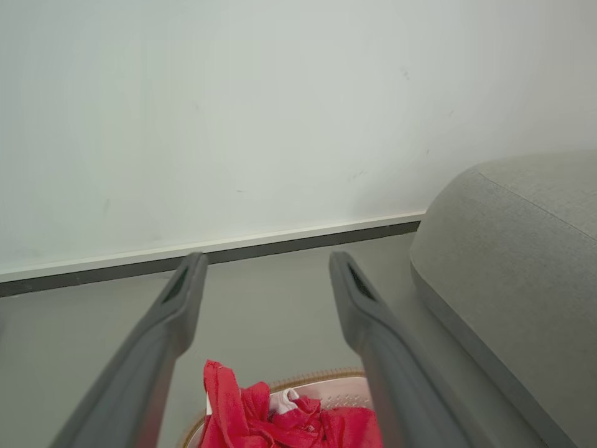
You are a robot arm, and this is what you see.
- Need depth of the clothing @ (260,413) from the camera. Answer in cm. Round it. Say it as you would aloud.
- Thirty-five centimetres.
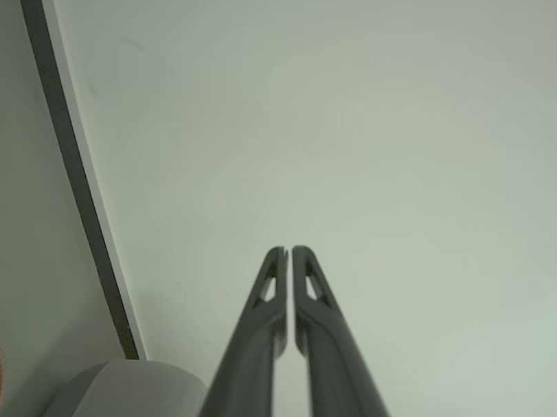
- Need depth of the spot at (185,245) from the camera. Answer in cm. Round it. Say it as you would aloud.
- Eighty-one centimetres.
